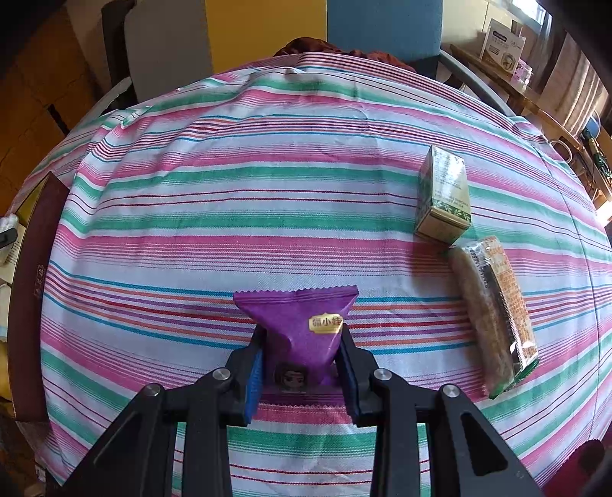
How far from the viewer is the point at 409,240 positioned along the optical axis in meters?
0.14

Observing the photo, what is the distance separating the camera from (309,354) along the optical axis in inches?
3.49

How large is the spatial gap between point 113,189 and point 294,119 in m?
0.19

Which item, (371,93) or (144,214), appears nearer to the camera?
(144,214)

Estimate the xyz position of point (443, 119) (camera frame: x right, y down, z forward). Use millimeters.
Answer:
(170, -177, 201)

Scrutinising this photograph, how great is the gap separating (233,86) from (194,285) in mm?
236

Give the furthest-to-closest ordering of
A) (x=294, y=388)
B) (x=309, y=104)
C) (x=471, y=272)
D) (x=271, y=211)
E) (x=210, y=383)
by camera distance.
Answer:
1. (x=309, y=104)
2. (x=271, y=211)
3. (x=471, y=272)
4. (x=294, y=388)
5. (x=210, y=383)

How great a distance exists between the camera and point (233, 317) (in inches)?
4.98

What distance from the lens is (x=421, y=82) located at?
0.724ft

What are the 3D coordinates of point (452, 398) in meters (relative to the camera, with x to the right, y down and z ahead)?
(0.052, 0.045, 0.058)

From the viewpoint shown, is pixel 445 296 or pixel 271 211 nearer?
pixel 445 296

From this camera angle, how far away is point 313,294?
10.3 centimetres

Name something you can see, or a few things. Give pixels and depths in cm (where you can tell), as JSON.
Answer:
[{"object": "striped tablecloth", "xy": [267, 214], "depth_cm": 15.3}, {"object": "purple snack packet", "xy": [302, 332], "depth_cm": 9.2}, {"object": "green box", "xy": [443, 198], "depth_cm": 12.2}, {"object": "long wrapped snack bar", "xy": [493, 317], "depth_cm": 10.2}, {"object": "cluttered wooden shelf", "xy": [508, 76]}]

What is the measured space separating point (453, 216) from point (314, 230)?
8.8 centimetres

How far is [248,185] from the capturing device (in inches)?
6.41

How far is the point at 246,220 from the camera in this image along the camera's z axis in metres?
0.15

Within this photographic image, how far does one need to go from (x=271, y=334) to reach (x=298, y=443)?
6.6cm

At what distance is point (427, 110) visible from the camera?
206 millimetres
